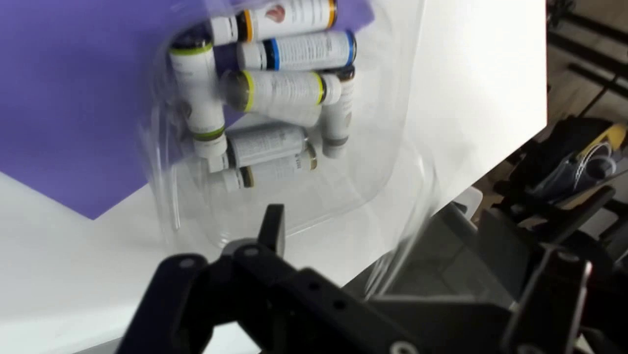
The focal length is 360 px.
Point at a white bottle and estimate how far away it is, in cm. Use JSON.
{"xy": [326, 49], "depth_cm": 22.2}
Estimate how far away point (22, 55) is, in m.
0.188
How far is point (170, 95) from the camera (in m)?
0.233
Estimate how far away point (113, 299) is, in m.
0.341
